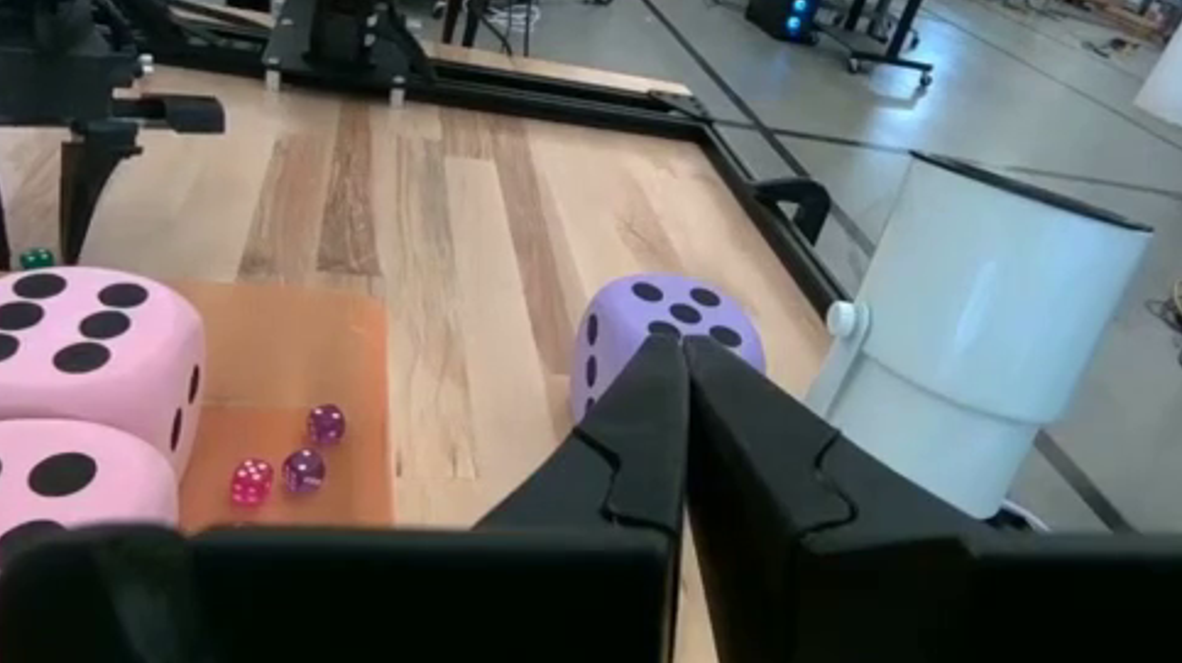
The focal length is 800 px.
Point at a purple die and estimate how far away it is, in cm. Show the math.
Pixel: (644, 304)
Edge pixels: (574, 355), (742, 311)
Span in the image = √((742 - 574)² + (355 - 311)²) = 174 px
Physical span ≈ 9.2 cm
Depth = focal length × physical span / span in the image = 800 × 9.2 / 174 = 42.3 cm
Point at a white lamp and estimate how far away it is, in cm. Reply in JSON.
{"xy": [972, 324], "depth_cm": 33.9}
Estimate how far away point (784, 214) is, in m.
0.706
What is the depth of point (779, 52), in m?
4.628
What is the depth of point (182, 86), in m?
0.656
